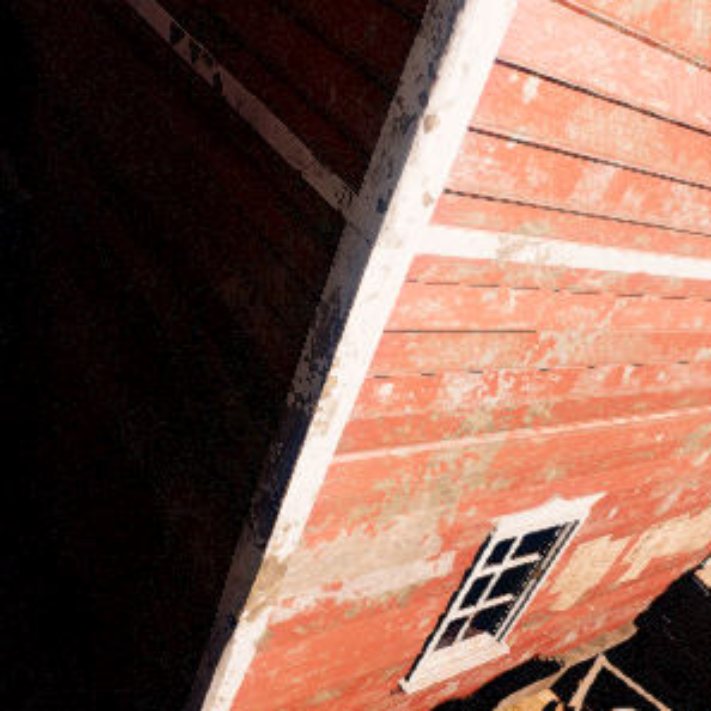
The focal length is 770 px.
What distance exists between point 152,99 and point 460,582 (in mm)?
3118

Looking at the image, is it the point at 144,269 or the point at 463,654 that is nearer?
the point at 144,269

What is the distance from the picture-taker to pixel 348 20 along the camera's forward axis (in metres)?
2.72

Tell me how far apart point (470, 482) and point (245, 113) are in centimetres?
201

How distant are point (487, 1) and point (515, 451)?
230cm

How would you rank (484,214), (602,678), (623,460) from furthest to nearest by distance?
(602,678), (623,460), (484,214)

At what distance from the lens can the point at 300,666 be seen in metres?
4.17

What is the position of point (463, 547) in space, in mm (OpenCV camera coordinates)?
(637, 1122, 4291)

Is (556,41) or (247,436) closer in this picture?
(556,41)

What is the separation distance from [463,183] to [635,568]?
4791mm

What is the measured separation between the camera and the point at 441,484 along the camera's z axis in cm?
378

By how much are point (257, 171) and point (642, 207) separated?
63.5 inches

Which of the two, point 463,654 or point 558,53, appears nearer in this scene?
point 558,53

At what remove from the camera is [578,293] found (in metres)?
3.39

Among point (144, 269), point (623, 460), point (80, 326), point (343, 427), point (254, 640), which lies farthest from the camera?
point (80, 326)

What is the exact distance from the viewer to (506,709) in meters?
7.23

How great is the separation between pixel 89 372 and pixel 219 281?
1870 mm

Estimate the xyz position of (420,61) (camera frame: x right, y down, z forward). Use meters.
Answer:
(0.21, -0.86, 2.39)

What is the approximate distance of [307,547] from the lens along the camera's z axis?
3.49 m

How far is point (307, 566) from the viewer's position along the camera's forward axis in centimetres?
360

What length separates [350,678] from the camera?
4.58 metres

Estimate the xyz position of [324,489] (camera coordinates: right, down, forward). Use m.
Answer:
(-0.12, 0.59, 3.28)

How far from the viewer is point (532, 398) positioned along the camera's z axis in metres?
3.71
